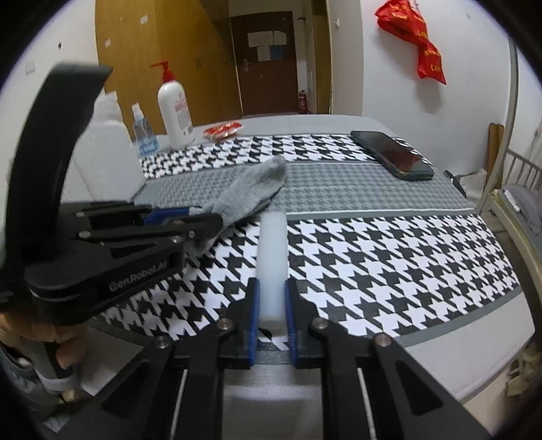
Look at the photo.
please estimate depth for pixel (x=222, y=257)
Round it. That's 0.17 m.
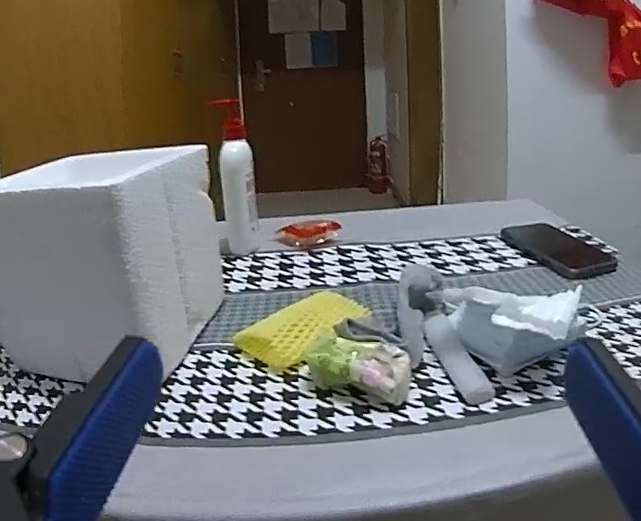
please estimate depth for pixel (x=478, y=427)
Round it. That's 0.30 m.
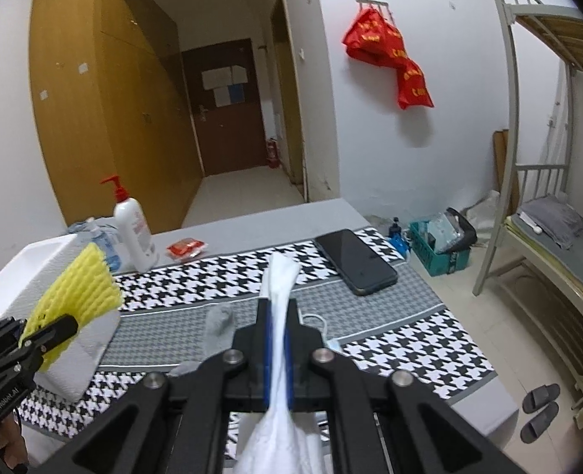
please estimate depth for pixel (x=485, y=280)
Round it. That's 1.25 m.
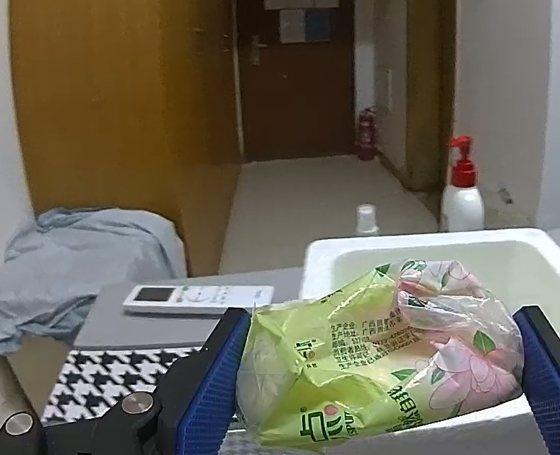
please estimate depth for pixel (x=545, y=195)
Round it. That's 1.39 m.
